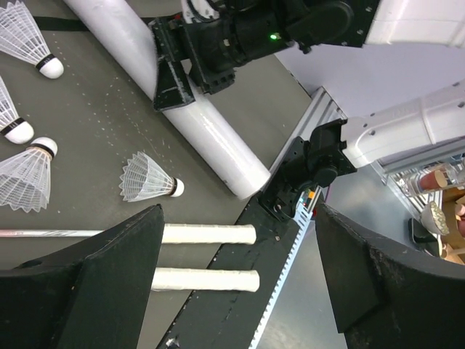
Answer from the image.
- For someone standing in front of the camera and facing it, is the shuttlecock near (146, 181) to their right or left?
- Right
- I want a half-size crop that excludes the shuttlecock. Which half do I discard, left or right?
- Left
